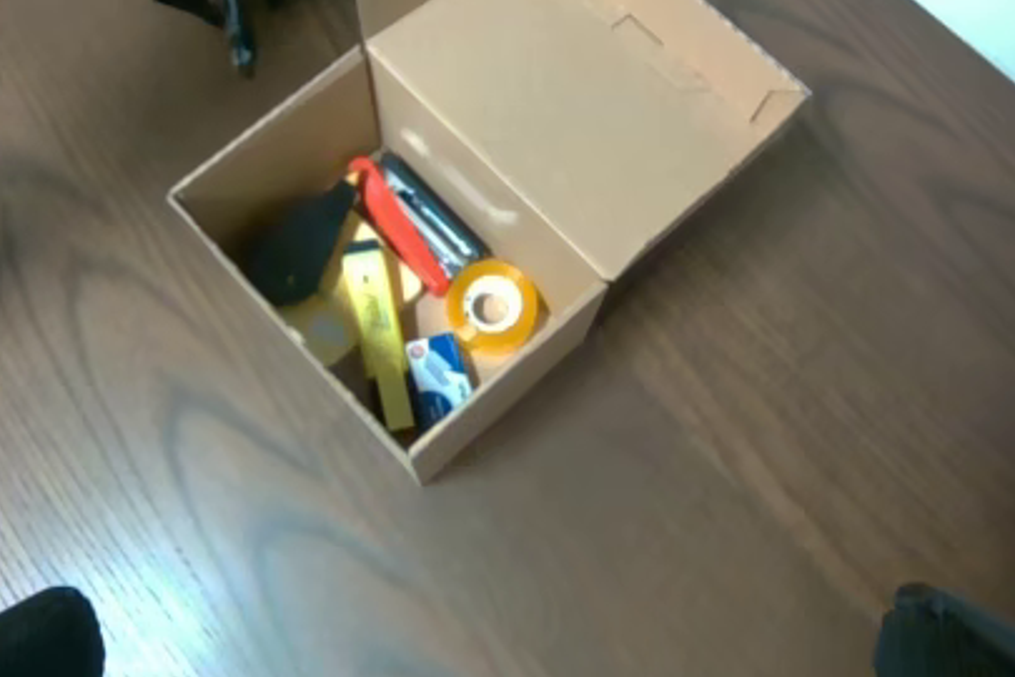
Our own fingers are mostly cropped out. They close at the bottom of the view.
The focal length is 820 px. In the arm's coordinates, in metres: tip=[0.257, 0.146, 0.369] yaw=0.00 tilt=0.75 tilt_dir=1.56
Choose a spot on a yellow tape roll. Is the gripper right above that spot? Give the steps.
Yellow tape roll: pixel (492, 302)
Spot straight below the gripper: (471, 631)
Gap right in the picture ~ 0.011 m
Gap up in the picture ~ 0.192 m
Picture right, in the arm's axes = (cos(yaw), sin(yaw)) = (cos(0.00), sin(0.00)) = (1.000, 0.000)
Picture up, in the arm's axes = (-sin(yaw), cos(yaw)) = (0.000, 1.000)
Move = gap right * picture right + gap up * picture up = 0.011 * (1.000, 0.000) + 0.192 * (0.000, 1.000) = (0.011, 0.192) m
Goal = tip + move = (0.257, 0.146) + (0.011, 0.192) = (0.268, 0.338) m
Distance to move = sqrt(0.011**2 + 0.192**2) = 0.192 m
Lined up (within 0.02 m)? 0.192 >= 0.02, so no
